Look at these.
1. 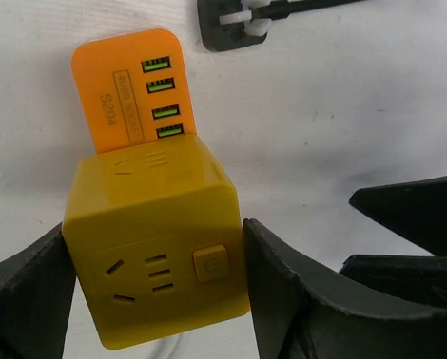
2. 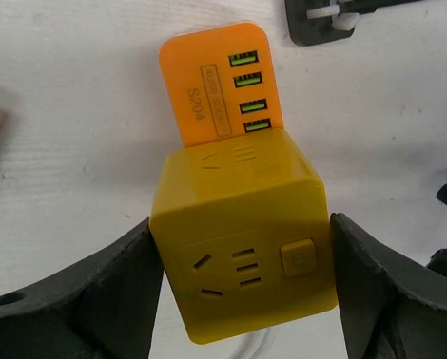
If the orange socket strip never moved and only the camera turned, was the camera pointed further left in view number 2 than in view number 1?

yes

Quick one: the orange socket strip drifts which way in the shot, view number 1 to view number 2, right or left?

right

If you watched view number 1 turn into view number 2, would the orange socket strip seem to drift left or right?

right

